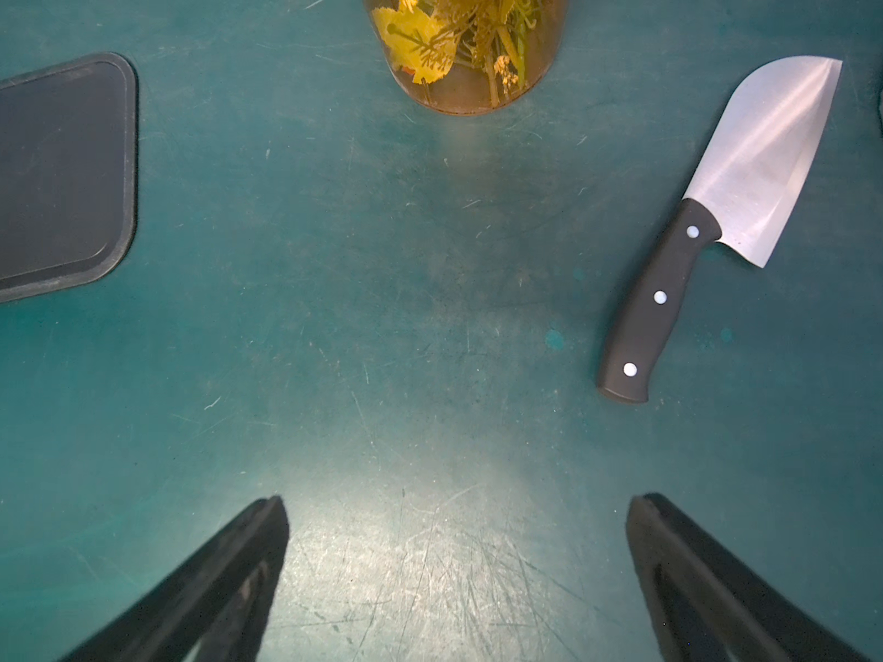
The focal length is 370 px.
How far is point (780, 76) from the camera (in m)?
0.267
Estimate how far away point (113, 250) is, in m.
0.306
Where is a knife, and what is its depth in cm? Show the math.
Location: (749, 177)
Endpoints: (678, 204), (771, 253)
Span in pixels = √((771 - 678)² + (253 - 204)²) = 105 px
Actual span ≈ 6.7 cm
Depth = focal length · actual span / span in pixels = 370 · 6.7 / 105 = 23.6 cm
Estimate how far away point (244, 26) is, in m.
0.333
